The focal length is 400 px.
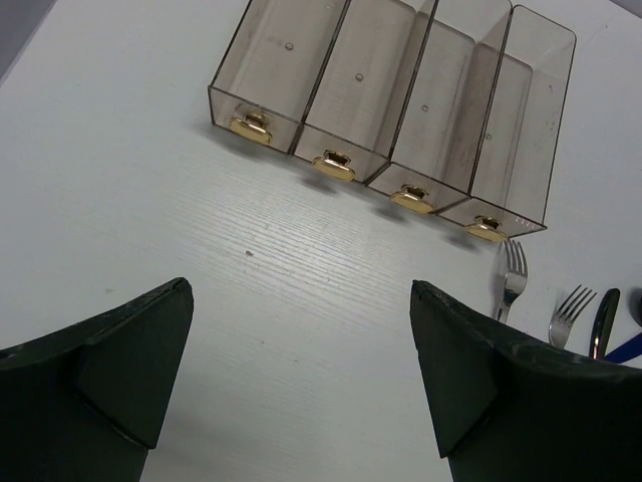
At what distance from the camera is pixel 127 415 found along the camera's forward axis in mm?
99

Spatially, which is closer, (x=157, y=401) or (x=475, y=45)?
(x=157, y=401)

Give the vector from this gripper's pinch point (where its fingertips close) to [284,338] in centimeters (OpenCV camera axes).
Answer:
(-2.1, 6.7, 20.2)

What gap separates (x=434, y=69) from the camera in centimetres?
43.3

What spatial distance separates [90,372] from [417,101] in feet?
1.362

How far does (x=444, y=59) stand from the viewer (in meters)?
0.438

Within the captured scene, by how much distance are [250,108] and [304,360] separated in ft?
0.723

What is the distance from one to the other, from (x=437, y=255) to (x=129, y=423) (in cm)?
34.5

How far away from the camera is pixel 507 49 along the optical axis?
453mm

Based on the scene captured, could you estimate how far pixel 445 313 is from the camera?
0.108 meters

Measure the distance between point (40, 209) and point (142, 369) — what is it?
29.3 centimetres

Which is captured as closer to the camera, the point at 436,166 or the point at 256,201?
the point at 256,201

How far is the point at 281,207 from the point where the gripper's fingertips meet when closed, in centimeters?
22.9

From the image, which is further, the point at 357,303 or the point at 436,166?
the point at 436,166

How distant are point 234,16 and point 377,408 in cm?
40.5

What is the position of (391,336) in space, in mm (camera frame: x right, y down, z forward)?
(74, 87, 373)

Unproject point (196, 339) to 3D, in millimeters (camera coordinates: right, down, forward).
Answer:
(-100, 81, 336)

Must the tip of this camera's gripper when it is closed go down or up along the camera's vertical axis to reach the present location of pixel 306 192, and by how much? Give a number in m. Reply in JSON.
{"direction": "up", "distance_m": 0.067}

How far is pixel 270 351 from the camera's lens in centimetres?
34.7

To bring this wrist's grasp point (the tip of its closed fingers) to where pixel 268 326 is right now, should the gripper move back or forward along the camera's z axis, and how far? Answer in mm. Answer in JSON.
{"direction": "forward", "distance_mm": 201}

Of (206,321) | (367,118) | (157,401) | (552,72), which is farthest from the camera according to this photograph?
(552,72)

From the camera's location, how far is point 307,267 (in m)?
0.367

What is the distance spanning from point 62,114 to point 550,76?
50.0 centimetres

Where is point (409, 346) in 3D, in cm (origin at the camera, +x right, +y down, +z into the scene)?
(9.2, 9.7, 37.5)

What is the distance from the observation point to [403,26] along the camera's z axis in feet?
1.419

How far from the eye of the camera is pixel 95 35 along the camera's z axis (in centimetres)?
36.1

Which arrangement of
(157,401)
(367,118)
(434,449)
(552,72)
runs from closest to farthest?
(157,401)
(434,449)
(367,118)
(552,72)
